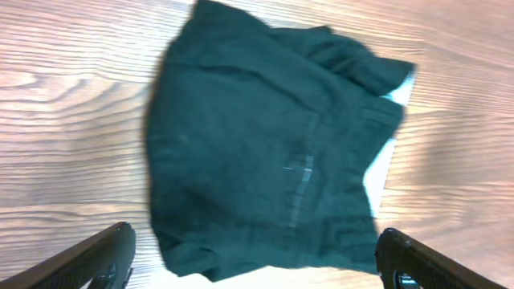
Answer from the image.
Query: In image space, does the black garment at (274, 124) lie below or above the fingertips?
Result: above
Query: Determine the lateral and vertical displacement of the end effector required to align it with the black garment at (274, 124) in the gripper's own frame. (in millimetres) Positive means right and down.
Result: [18, 32]
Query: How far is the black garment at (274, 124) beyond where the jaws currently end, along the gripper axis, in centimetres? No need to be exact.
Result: 19
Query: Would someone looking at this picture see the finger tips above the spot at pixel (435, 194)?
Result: no
